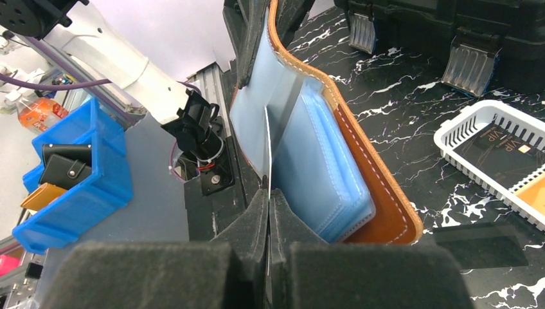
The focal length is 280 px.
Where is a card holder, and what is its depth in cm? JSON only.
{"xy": [67, 172], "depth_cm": 59.9}
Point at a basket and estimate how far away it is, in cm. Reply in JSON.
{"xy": [487, 112], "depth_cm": 39.4}
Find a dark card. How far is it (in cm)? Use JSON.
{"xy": [506, 158], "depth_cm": 37.1}
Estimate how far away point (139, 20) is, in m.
0.66
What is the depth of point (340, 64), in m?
0.60
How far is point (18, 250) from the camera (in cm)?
66.7
